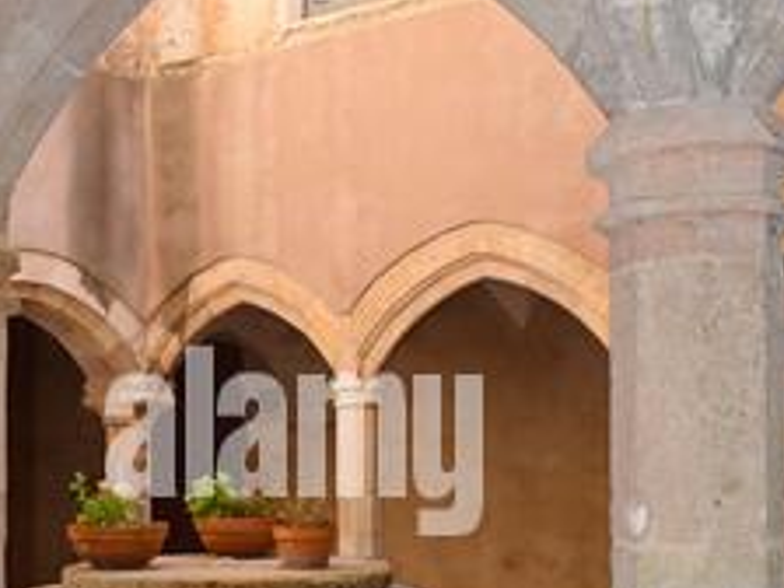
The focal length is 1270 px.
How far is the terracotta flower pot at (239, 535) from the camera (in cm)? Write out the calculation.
Opposite edges: (198, 537), (273, 537)
True span: about 38.5 cm
Apparent span = 273 - 198 = 75 px
Depth = focal length * true span / apparent span = 1270 * 38.5 / 75 = 651.9 cm
